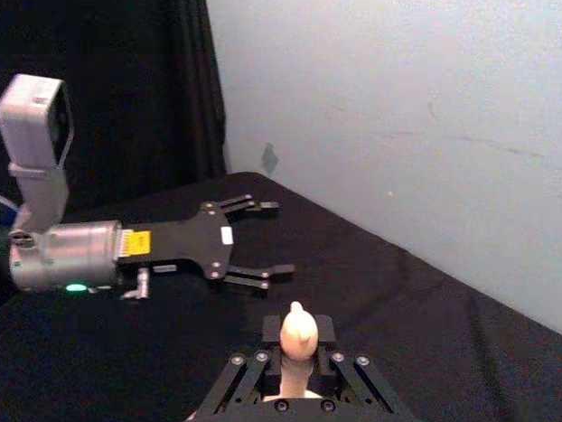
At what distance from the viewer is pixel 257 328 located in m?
0.393

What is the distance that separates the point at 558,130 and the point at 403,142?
0.574 ft

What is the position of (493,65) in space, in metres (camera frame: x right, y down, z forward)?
(0.213, -0.145, 0.353)

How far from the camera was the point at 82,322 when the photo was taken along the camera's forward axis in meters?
0.408

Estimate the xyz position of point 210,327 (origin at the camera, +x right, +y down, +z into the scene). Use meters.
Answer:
(-0.078, 0.130, 0.396)

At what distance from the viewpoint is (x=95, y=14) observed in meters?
0.728

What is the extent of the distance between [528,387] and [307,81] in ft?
1.645

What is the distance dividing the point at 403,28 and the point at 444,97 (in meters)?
0.098

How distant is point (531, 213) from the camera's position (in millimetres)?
364

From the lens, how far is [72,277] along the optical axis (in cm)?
28.2

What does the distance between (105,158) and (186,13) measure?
379 millimetres

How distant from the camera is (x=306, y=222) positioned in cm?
60.7

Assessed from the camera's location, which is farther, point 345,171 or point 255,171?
point 255,171

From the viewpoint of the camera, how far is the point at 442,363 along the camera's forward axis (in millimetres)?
338

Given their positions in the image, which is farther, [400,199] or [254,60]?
[254,60]

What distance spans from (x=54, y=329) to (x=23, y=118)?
11.96 inches

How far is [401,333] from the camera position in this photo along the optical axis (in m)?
0.374

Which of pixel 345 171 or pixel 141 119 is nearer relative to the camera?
pixel 345 171

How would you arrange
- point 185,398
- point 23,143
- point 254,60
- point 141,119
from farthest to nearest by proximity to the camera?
1. point 141,119
2. point 254,60
3. point 185,398
4. point 23,143

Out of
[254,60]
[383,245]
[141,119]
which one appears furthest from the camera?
[141,119]

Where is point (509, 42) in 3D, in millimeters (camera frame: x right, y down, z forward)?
(218, -160, 337)

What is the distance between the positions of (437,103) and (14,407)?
524 mm

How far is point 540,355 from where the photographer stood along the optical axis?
341 millimetres
